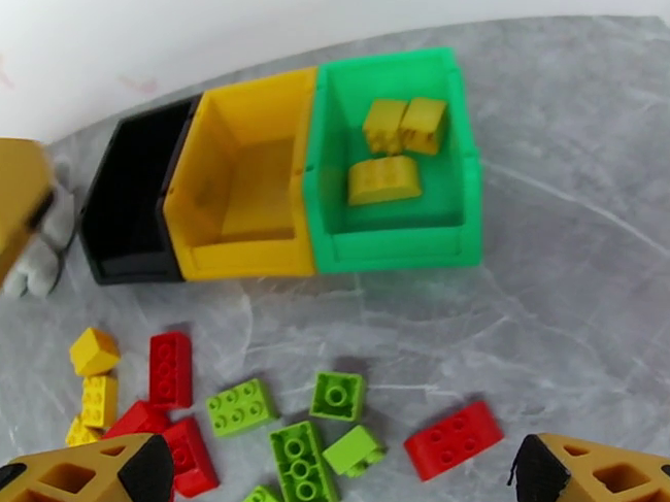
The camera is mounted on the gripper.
Between the small yellow lego seen at <381, 126> and the black open-topped plastic bin seen at <124, 233>, my fingertips are closest to the small yellow lego.
Along the tool axis, the yellow brick seen at <95, 355> sits beyond the tool tip by 8 inches.
I need to move sideways to line up with the yellow brick seen at <95, 355>, and the move is 9 inches left.
The straight-line distance between the gripper tips and the yellow plastic bin seen at <232, 209> is 14 inches.
